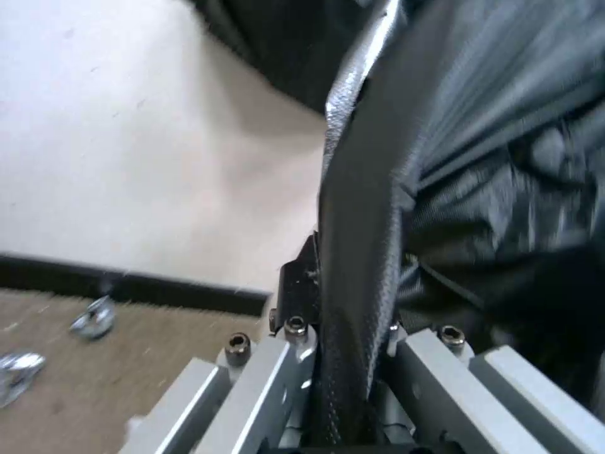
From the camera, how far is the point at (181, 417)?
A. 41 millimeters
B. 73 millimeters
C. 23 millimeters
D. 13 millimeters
B. 73 millimeters
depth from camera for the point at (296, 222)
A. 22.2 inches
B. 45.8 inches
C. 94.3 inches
A. 22.2 inches
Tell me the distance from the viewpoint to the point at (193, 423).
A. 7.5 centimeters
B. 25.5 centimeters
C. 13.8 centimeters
A. 7.5 centimeters
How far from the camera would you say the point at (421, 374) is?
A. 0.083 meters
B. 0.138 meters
A. 0.083 meters
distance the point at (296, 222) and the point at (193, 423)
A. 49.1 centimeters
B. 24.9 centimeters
A. 49.1 centimeters
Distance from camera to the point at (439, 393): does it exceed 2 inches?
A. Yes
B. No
A. Yes
